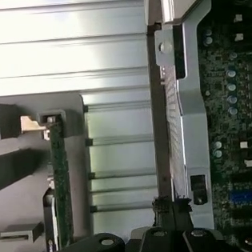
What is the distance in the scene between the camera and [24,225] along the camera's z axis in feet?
1.24

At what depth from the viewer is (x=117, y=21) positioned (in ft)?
1.20

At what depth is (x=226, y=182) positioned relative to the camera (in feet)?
1.14

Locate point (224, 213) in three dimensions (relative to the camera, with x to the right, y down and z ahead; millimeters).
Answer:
(112, 99, 351)

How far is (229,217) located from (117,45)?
236mm

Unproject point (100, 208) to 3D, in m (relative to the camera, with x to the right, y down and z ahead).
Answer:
(-0.030, 0.098, 0.380)

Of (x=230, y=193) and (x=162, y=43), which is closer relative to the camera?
(x=162, y=43)

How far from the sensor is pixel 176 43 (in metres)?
0.21

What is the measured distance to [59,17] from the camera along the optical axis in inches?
14.64

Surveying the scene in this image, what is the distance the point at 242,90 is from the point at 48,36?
23.2 centimetres

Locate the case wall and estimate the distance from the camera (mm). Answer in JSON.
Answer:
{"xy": [175, 83], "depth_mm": 219}

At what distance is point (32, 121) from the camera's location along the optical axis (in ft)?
1.23

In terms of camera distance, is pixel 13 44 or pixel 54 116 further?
pixel 13 44

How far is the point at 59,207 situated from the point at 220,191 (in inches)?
6.87

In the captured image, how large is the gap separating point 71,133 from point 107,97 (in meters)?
0.06

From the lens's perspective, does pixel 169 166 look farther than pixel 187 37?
Yes

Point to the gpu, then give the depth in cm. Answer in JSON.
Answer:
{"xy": [60, 179], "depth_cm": 31.3}

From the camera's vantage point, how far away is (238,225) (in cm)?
35.1

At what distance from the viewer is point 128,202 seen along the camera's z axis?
1.233ft
